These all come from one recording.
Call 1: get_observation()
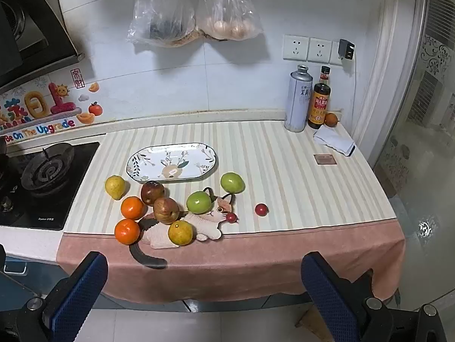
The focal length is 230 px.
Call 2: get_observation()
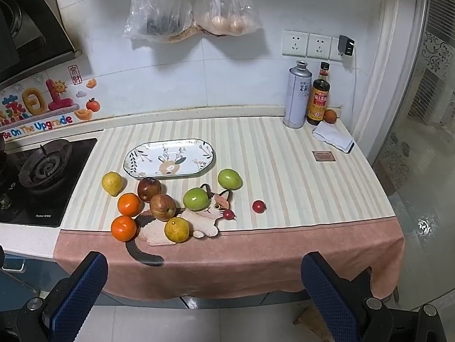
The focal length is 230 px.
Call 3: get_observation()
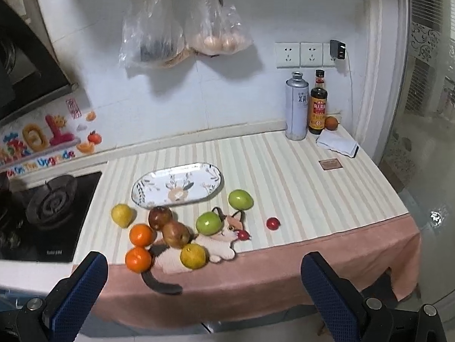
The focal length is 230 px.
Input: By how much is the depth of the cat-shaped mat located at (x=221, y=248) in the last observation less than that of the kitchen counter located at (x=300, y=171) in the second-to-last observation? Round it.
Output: 11 cm.
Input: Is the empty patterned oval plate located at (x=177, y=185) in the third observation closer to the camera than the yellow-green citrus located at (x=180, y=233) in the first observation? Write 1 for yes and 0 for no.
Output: 0
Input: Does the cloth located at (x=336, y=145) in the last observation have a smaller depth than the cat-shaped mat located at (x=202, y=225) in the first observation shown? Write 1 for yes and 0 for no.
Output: 0
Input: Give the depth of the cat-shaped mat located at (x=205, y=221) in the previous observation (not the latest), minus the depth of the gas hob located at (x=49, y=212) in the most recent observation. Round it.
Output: -14 cm.
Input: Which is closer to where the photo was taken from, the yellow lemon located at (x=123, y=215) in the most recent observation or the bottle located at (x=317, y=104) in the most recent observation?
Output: The yellow lemon.
